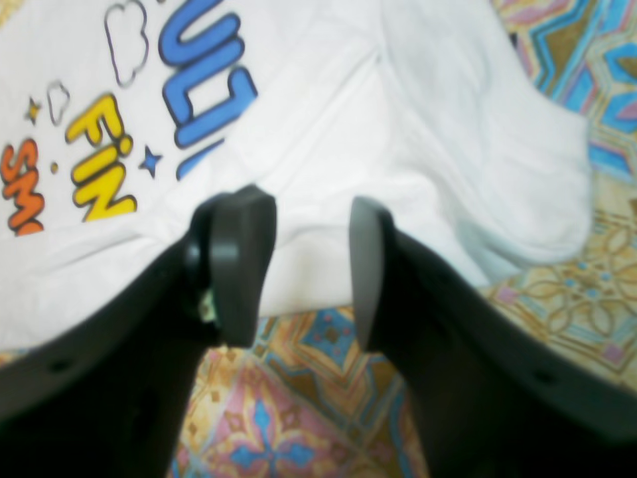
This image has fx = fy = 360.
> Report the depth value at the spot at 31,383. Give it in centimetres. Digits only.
5.1
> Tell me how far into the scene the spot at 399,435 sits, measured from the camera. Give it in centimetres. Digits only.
19.4
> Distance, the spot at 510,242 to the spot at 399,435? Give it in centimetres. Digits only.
11.4
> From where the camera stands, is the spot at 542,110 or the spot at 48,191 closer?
spot at 542,110
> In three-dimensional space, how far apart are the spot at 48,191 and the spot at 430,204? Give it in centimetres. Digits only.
34.7
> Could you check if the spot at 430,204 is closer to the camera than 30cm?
yes
